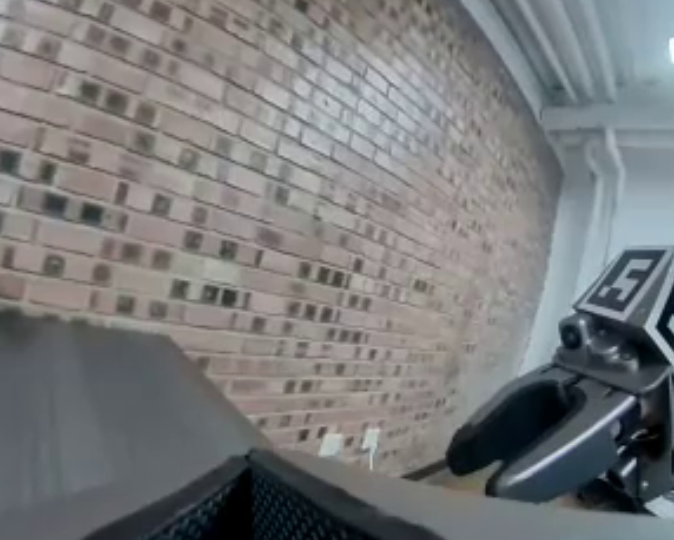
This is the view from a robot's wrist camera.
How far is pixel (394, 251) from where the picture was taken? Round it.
around 1.3m

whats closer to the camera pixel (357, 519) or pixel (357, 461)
pixel (357, 519)

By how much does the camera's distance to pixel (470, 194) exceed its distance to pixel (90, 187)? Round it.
around 1.1m

